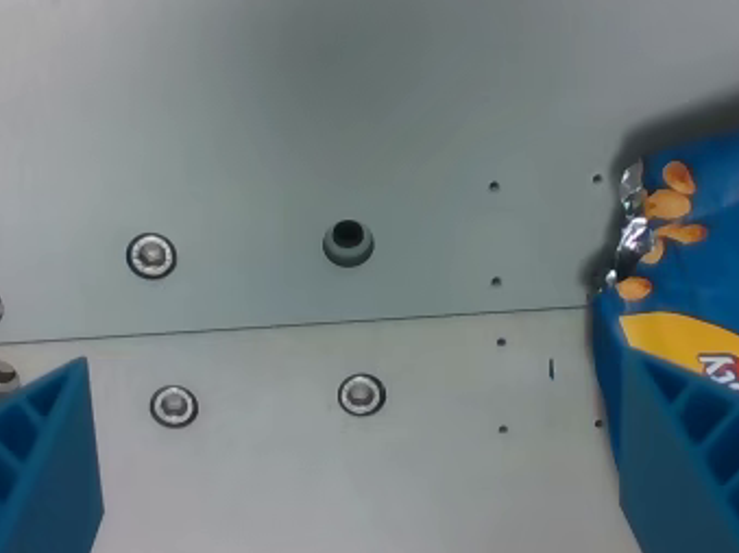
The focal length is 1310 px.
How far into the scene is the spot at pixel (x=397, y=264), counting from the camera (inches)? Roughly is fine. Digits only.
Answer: 19
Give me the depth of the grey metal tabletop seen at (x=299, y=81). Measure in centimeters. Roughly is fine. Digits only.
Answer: 44
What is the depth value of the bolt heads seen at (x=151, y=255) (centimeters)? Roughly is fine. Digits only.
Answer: 47
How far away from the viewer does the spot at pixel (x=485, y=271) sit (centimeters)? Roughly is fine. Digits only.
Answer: 47
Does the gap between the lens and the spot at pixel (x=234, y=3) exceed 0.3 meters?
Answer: yes
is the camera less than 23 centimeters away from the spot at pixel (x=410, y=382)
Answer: no
